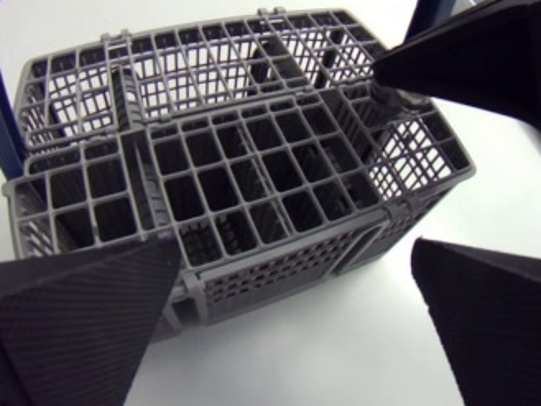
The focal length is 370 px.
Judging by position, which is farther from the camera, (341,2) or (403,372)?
(341,2)

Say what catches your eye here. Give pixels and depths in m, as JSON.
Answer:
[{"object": "basket", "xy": [245, 168], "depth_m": 0.166}]

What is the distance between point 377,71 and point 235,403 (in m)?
0.209

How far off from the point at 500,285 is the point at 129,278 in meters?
0.079

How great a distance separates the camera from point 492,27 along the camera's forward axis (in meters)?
0.105

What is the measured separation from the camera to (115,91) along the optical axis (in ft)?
0.565

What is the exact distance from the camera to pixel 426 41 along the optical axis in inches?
5.07

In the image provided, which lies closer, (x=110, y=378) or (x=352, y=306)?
(x=110, y=378)

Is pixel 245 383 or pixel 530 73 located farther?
pixel 245 383

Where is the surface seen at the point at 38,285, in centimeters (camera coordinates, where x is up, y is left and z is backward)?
(-1.4, 3.6, -5.0)

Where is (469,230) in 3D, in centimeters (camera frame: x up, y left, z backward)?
(-2.9, -17.6, -29.9)

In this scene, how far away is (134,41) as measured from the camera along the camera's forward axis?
19.1 centimetres

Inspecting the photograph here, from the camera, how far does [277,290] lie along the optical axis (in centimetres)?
22.0

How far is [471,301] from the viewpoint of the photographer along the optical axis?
7.4 cm

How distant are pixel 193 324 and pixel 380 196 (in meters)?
0.149

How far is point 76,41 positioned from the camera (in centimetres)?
34.7

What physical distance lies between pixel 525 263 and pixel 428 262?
0.036 metres

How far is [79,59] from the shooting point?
17.7cm
